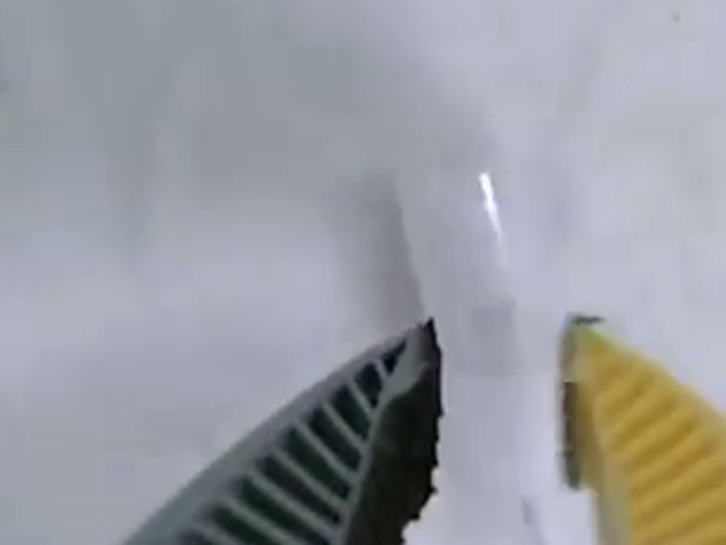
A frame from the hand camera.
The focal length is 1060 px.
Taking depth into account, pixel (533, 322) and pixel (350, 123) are 4 cm apart.
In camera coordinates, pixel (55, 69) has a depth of 15 cm.
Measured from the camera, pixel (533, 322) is 15 cm away.
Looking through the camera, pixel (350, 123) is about 15 cm away.
